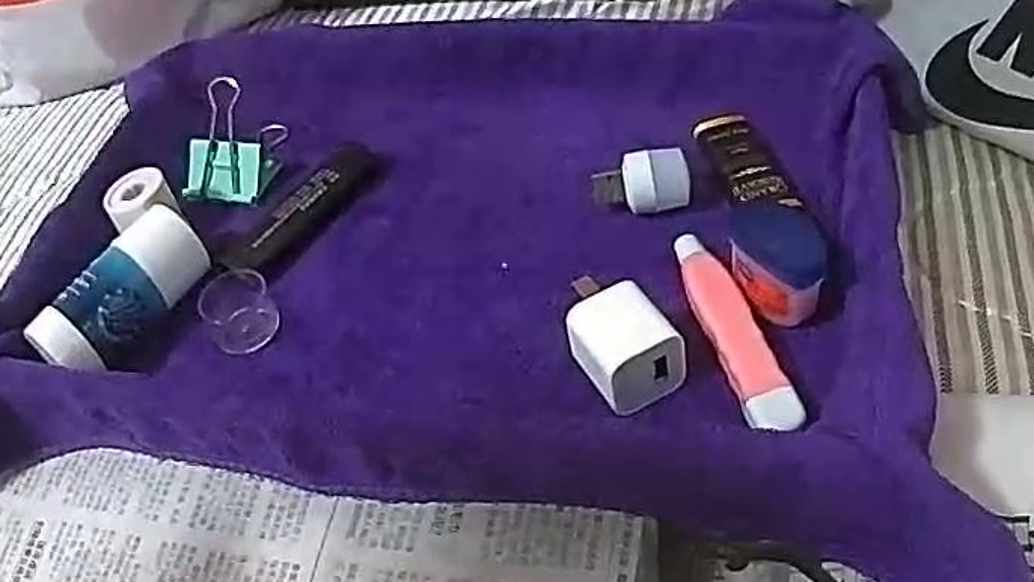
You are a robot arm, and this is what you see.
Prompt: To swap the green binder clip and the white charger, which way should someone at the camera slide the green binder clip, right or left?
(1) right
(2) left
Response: (1) right

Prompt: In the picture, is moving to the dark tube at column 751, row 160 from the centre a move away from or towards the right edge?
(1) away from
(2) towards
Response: (2) towards

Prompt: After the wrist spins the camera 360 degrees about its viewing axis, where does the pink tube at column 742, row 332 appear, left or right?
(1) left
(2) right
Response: (2) right

